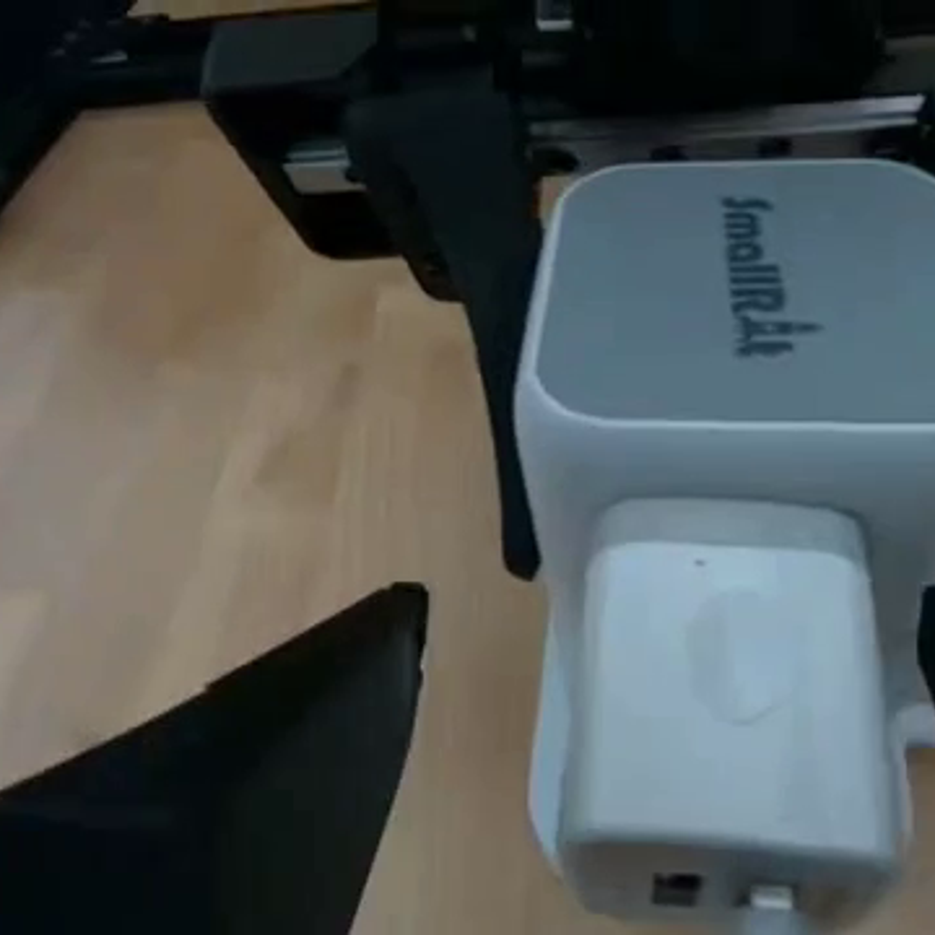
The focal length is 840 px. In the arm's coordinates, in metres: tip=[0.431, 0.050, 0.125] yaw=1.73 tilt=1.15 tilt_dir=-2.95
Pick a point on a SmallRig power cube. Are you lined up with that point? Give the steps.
SmallRig power cube: at (754, 261)
Where the gripper would land if lowered straight down: (668, 623)
Gap right in the image ≈ 0.014 m
Gap up in the image ≈ 0.036 m
Image right, in the arm's axes = (cos(yaw), sin(yaw)) = (cos(1.73), sin(1.73)) = (-0.159, 0.987)
Image up, in the arm's axes = (-sin(yaw), cos(yaw)) = (-0.987, -0.159)
Move = gap right * image right + gap up * image up = 0.014 * (-0.159, 0.987) + 0.036 * (-0.987, -0.159) = (-0.038, 0.008) m
New position = tip + move = (0.431, 0.050) + (-0.038, 0.008) = (0.393, 0.058) m
Distance to move = sqrt((-0.038)^2 + 0.008^2) = 0.039 m
Lined up (within 0.02 m)? 0.039 >= 0.02, so no
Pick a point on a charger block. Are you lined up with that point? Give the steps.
Charger block: at (720, 660)
Where the gripper would land if lowered straight down: (668, 623)
Gap right in the image ≈ 0.005 m
Gap up in the image ≈ -0.015 m
Image right, in the arm's axes = (cos(yaw), sin(yaw)) = (cos(1.73), sin(1.73)) = (-0.159, 0.987)
Image up, in the arm's axes = (-sin(yaw), cos(yaw)) = (-0.987, -0.159)
Move = gap right * image right + gap up * image up = 0.005 * (-0.159, 0.987) + (-0.015) * (-0.987, -0.159) = (0.014, 0.007) m
New position = tip + move = (0.431, 0.050) + (0.014, 0.007) = (0.445, 0.057) m
Distance to move = sqrt(0.014^2 + 0.007^2) = 0.016 m
Lined up (within 0.02 m)? 0.016 < 0.02, so yes
